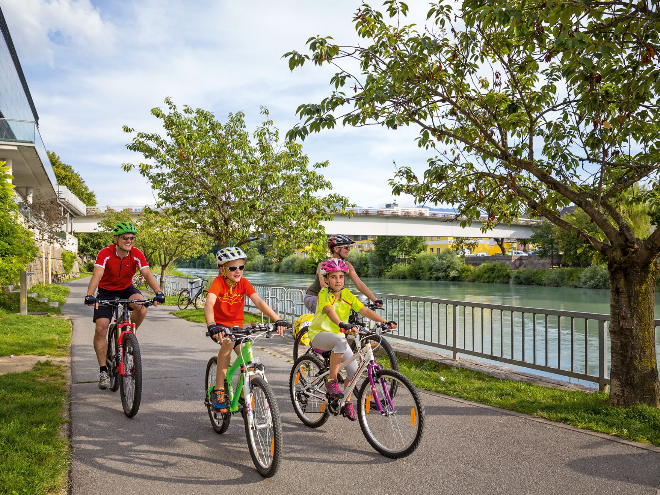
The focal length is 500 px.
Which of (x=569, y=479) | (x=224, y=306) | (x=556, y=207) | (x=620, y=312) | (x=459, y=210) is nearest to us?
(x=569, y=479)

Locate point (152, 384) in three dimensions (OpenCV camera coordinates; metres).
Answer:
(-2.18, 1.68, 6.04)

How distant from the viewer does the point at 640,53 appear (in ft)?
16.8

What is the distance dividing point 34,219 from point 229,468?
89.2ft

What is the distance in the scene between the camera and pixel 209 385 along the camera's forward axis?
4448 millimetres

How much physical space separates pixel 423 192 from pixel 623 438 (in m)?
4.02

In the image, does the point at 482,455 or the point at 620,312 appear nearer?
the point at 482,455

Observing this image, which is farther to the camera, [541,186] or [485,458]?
[541,186]

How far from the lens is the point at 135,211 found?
115 ft

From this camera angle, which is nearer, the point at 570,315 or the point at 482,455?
the point at 482,455

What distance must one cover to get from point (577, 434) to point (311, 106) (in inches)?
161

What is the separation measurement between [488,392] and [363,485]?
2.93 metres

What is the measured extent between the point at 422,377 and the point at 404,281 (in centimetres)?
4638

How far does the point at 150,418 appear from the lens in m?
4.67

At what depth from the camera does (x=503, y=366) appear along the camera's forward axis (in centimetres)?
727

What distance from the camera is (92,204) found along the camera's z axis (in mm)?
68837

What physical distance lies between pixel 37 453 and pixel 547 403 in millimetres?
4692

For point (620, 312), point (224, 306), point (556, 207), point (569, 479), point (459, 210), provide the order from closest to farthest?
point (569, 479)
point (224, 306)
point (620, 312)
point (556, 207)
point (459, 210)

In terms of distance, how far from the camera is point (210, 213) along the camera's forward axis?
14.0 metres

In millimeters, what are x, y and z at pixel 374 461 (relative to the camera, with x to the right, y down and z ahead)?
(329, 1605, 3738)

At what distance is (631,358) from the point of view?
5016 millimetres

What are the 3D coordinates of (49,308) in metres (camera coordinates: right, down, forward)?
(-8.49, 1.85, 14.81)

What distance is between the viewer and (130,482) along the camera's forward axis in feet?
10.9
